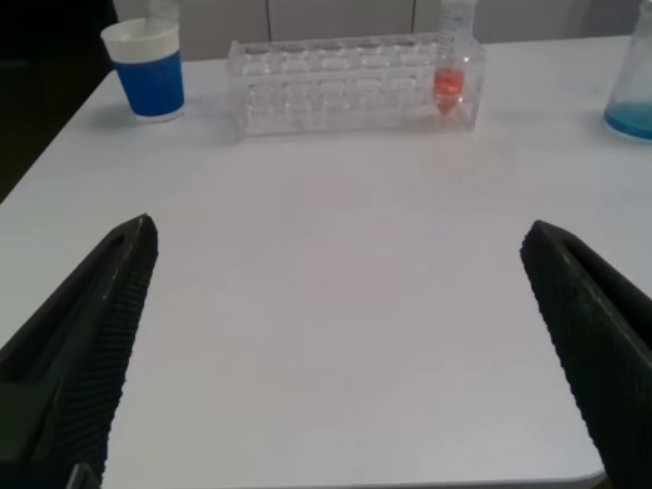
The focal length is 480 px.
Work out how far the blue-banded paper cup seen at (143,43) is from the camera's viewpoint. 46.4 centimetres.
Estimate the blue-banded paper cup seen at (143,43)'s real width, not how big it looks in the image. 6.2 centimetres.
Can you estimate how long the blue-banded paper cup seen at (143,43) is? 10.6 centimetres.
